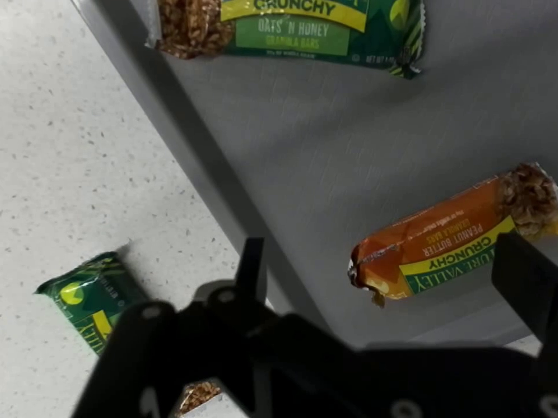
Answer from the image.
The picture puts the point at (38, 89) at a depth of 238 millimetres.
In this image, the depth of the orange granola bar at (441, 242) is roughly 232 millimetres.
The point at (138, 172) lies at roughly 254 millimetres from the camera.
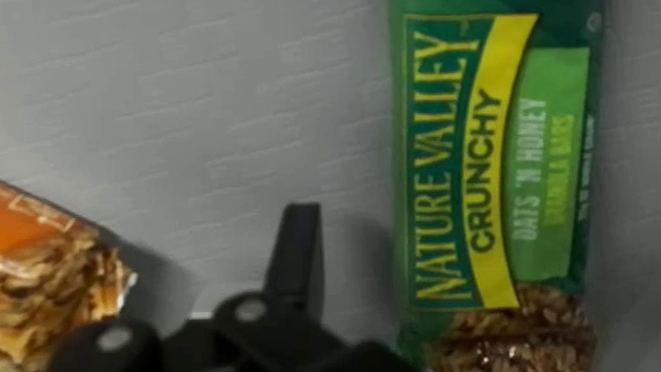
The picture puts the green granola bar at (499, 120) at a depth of 150 millimetres.
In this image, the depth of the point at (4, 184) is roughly 188 millimetres.
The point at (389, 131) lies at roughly 177 millimetres from the camera.
